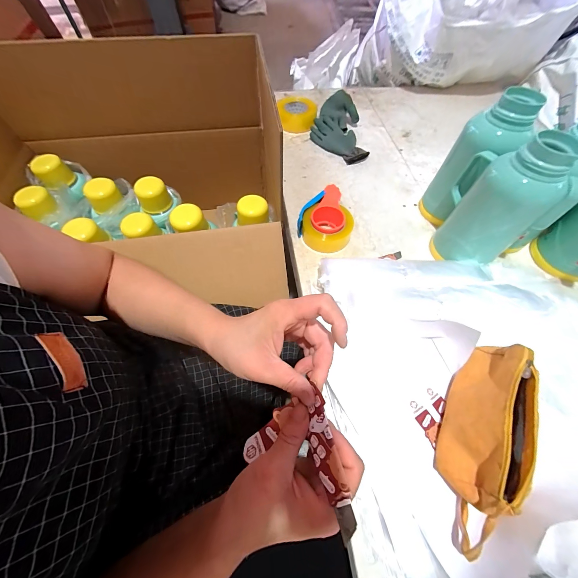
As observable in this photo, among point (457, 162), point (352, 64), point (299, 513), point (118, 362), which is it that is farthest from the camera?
point (352, 64)

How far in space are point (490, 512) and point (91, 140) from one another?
1.213m

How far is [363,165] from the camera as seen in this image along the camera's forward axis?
0.780 meters

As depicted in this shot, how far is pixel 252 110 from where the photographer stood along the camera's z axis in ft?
2.502

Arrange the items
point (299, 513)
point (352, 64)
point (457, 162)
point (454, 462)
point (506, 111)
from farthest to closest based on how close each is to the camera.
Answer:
point (352, 64)
point (457, 162)
point (506, 111)
point (454, 462)
point (299, 513)

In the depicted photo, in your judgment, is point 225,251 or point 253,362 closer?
point 253,362

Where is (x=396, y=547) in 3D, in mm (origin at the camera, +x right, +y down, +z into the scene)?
(147, 353, 340)

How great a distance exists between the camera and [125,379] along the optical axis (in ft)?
0.898

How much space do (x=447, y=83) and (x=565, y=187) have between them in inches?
32.91

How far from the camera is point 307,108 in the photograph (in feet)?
2.778

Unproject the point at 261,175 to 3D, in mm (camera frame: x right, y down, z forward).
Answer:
(-100, -412, 932)

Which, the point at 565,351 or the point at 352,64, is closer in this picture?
the point at 565,351

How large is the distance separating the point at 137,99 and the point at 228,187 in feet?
1.136

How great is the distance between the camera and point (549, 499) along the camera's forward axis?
314 mm

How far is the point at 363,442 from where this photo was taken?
0.382 meters

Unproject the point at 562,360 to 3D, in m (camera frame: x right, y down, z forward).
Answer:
(0.447, 0.117, 0.411)

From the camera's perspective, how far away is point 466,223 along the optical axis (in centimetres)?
53.4

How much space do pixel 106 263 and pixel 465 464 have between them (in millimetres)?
535

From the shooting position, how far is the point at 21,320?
0.198 metres

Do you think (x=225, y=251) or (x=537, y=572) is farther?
(x=225, y=251)

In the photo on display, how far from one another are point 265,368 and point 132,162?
94.1 cm

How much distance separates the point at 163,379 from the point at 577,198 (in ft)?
2.478

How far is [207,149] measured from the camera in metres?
0.844
